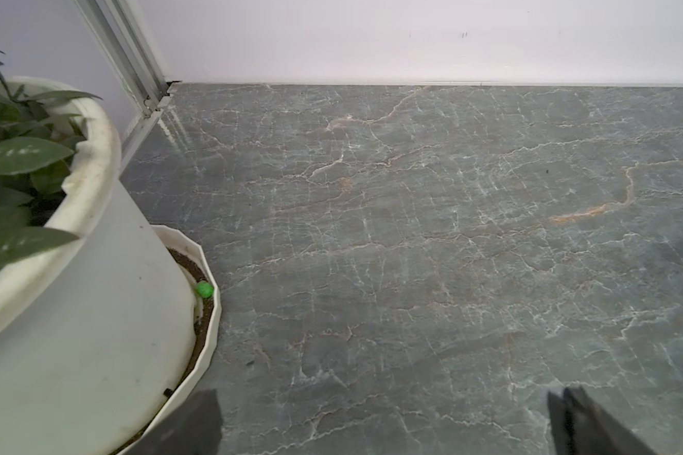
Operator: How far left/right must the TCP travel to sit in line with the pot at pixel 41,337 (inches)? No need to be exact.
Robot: Around 5 in left.
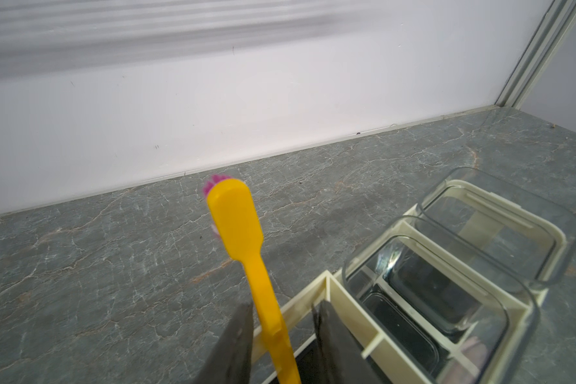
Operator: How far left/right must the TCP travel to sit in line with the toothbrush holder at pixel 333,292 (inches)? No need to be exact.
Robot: Around 1 in right.
